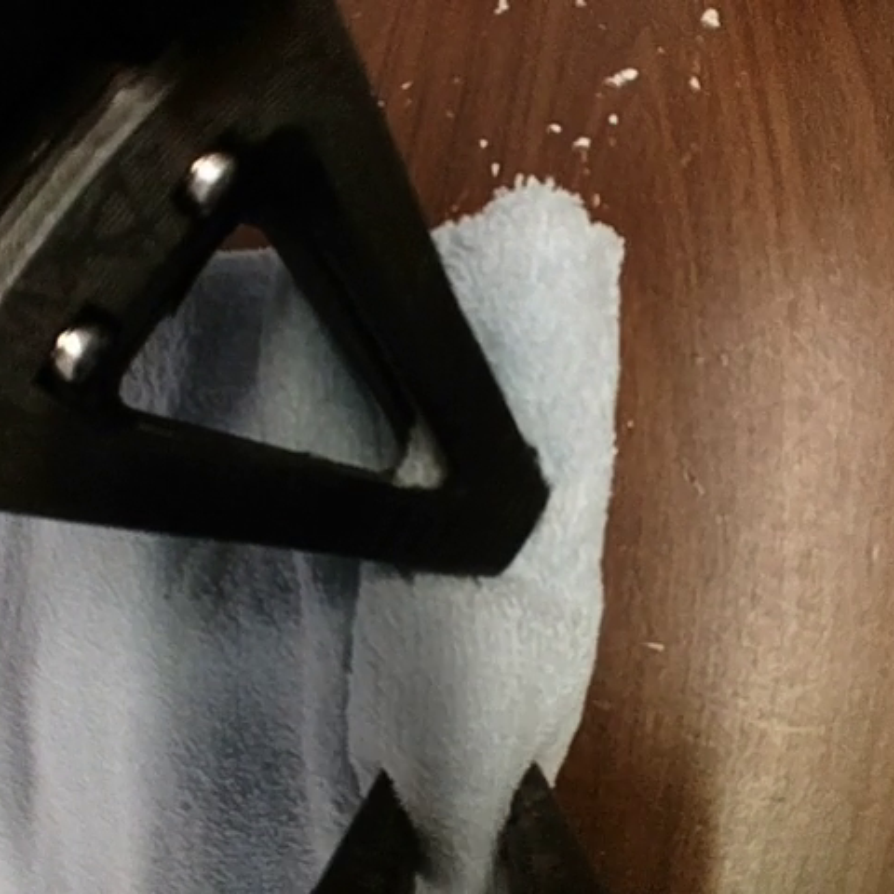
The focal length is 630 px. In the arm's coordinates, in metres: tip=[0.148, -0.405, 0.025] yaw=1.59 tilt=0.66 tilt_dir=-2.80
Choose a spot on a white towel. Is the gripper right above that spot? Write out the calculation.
White towel: pixel (166, 716)
Spot straight below the gripper: (460, 790)
Gap right in the picture ≈ -0.062 m
Gap up in the picture ≈ 0.006 m
Picture right, in the arm's axes = (cos(yaw), sin(yaw)) = (cos(1.59), sin(1.59)) = (-0.019, 1.000)
Picture up, in the arm's axes = (-sin(yaw), cos(yaw)) = (-1.000, -0.019)
Move = gap right · picture right + gap up · picture up = -0.062 · (-0.019, 1.000) + 0.006 · (-1.000, -0.019) = (-0.005, -0.062) m
Target = tip + move = (0.148, -0.405) + (-0.005, -0.062) = (0.143, -0.467) m
Distance to move = √((-0.005)² + (-0.062)²) = 0.062 m
Lined up (within 0.02 m)? 0.062 ≥ 0.02, so no
